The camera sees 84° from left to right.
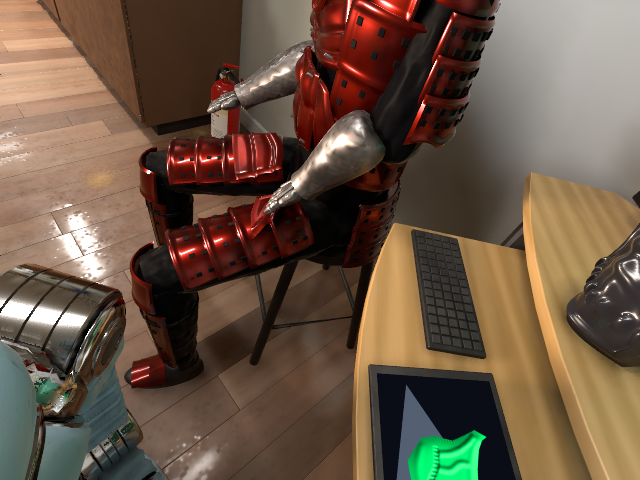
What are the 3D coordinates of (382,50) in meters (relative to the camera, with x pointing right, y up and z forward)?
(0.094, 0.286, 0.534)

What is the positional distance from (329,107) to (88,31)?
6.442ft

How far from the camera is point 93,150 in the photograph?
176.4cm

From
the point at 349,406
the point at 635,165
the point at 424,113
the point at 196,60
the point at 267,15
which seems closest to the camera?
the point at 424,113

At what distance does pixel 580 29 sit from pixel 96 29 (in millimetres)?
2051

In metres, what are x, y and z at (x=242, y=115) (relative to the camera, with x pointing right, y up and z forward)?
(-0.470, 0.755, 2.143)

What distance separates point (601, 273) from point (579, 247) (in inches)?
7.41

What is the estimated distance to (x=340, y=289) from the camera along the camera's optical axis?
5.116ft

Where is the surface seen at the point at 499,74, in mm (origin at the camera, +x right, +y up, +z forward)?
(522, 482, 1029)

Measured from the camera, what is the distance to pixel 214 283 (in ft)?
2.569

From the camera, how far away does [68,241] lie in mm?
1414

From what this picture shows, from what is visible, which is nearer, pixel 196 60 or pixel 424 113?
pixel 424 113

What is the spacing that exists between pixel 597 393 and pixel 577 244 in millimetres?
333

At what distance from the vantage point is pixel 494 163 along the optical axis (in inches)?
44.86

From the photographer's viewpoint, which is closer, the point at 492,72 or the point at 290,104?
the point at 492,72

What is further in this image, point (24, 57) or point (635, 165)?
point (24, 57)

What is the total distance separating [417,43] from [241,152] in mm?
459

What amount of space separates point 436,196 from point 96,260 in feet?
4.419

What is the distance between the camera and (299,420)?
1182 mm

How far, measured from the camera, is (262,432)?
113.6 centimetres

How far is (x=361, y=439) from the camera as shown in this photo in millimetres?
496

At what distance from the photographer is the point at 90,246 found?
4.665 feet

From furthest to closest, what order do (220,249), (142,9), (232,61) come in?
1. (232,61)
2. (142,9)
3. (220,249)
